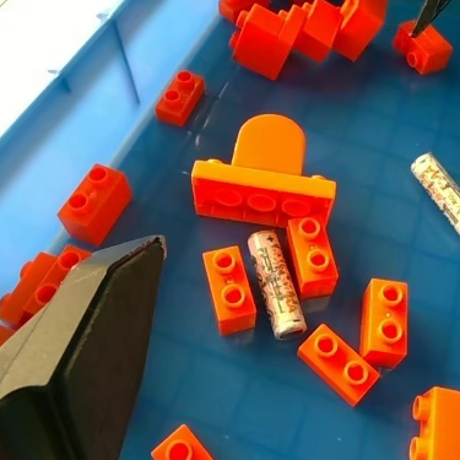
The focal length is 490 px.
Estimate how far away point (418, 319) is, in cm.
20.3
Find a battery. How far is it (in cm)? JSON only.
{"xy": [276, 285], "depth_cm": 19.2}
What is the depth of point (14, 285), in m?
0.185
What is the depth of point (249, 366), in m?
0.187
